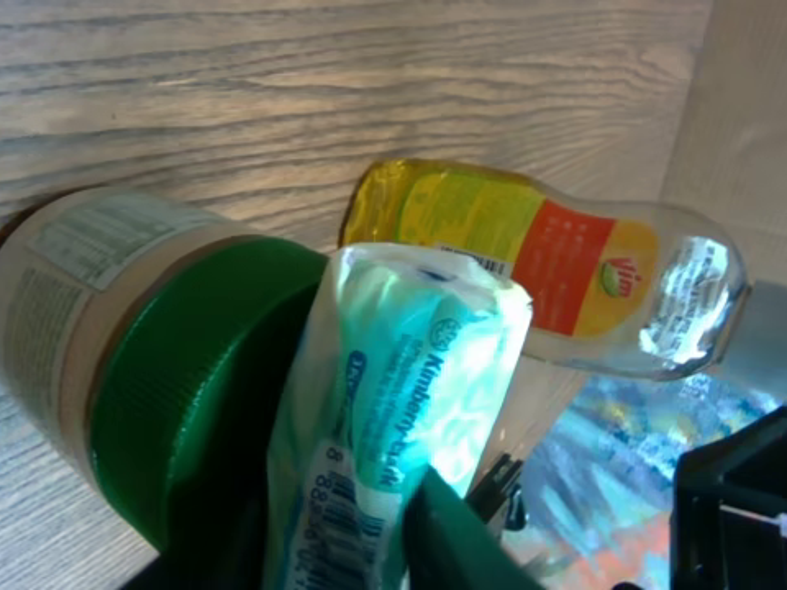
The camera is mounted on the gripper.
<question>First claim: the packet at (418,322) is closer to the camera than the bottle at (651,312). Second claim: the bottle at (651,312) is closer to the camera than the packet at (418,322). Which should be accepted, the second claim or the first claim?
A. the second claim
B. the first claim</question>
<answer>B</answer>
<question>If we want the bottle at (651,312) and the packet at (418,322) less likely to touch, which way should the bottle at (651,312) be nudged sideways in the picture, left or right?
A. right
B. left</question>
<answer>A</answer>
<question>Quick one: tapping the packet at (418,322) to move it farther from the bottle at (651,312). left or right side, as seen in the image?
A. right
B. left</question>
<answer>A</answer>
